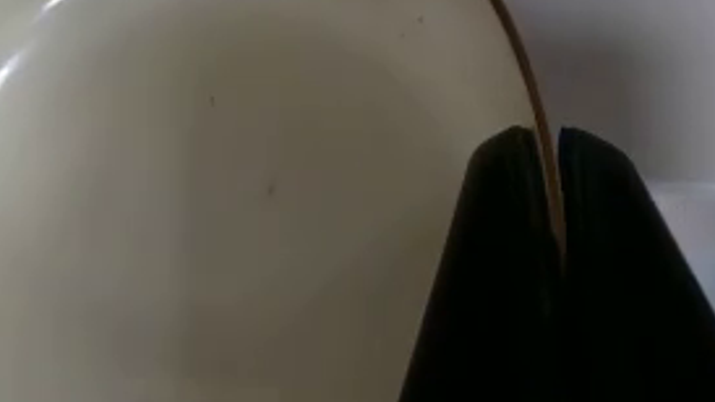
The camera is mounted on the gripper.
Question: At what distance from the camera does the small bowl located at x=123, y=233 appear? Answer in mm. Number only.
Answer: 179

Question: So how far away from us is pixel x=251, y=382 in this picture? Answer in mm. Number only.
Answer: 167

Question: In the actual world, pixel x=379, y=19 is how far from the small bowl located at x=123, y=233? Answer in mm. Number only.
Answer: 66

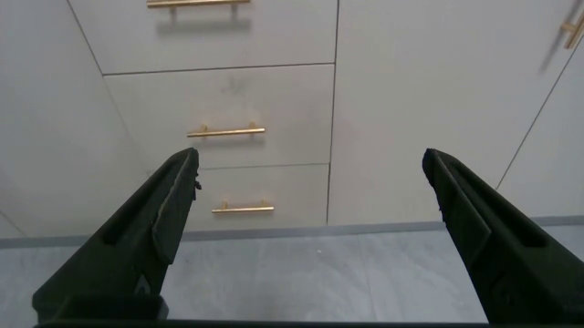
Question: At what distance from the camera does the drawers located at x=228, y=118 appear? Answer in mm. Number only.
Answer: 585

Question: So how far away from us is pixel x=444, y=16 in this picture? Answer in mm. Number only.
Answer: 467

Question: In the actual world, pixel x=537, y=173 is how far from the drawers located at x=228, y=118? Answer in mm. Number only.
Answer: 737

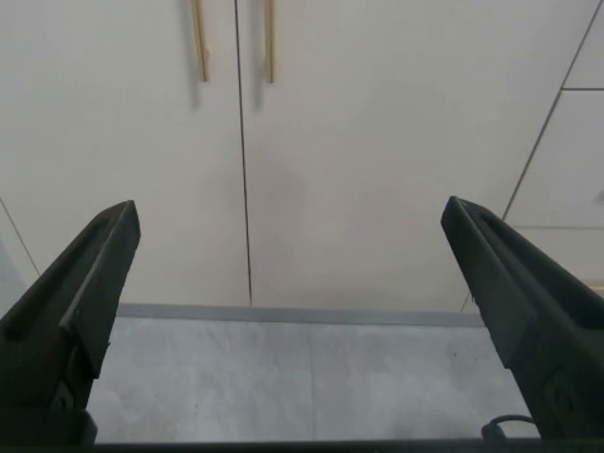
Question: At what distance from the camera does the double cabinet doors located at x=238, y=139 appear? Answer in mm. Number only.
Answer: 569

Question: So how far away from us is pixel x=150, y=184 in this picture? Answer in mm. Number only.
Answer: 609

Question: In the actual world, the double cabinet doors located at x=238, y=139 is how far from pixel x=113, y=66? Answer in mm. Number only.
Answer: 183

